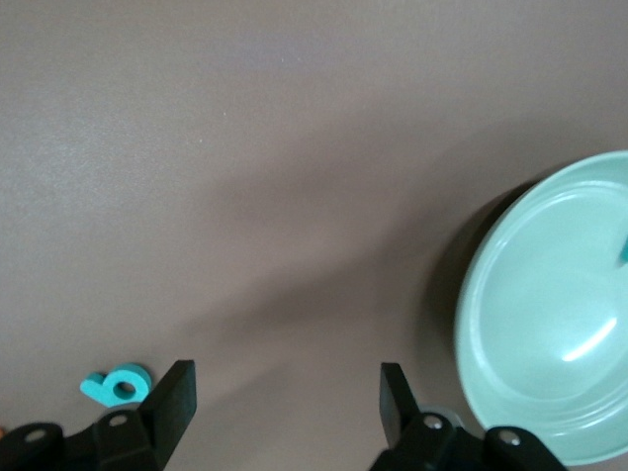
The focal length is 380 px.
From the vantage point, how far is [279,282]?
0.22 meters

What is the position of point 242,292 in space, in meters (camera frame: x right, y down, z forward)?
(-0.040, 0.032, 0.215)

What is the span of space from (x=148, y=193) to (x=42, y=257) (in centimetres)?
6.3

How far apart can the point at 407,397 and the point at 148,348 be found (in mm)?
151

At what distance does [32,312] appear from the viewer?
0.20m

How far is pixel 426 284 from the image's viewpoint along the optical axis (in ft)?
0.76

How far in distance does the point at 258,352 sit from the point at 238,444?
60mm

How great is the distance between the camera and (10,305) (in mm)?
196

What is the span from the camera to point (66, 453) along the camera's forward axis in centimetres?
10.3

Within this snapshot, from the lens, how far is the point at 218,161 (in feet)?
0.66

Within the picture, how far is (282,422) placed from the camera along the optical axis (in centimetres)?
23.2

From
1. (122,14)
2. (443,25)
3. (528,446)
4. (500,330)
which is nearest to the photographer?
(528,446)

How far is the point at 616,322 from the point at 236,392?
0.26 meters

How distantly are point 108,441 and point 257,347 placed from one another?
12.3 cm

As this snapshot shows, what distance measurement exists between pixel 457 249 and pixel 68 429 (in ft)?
0.81

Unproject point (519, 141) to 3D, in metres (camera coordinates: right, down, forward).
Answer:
(0.123, -0.056, 0.228)

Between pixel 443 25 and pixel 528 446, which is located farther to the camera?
pixel 443 25

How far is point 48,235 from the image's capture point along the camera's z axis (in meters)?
0.19

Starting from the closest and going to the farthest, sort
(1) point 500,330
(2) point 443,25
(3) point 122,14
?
(3) point 122,14 → (2) point 443,25 → (1) point 500,330

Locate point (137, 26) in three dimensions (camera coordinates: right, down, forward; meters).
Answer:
(-0.086, -0.102, 0.185)

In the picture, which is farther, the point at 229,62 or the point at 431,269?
the point at 431,269

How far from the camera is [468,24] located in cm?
21.1

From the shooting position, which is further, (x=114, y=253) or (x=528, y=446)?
(x=114, y=253)
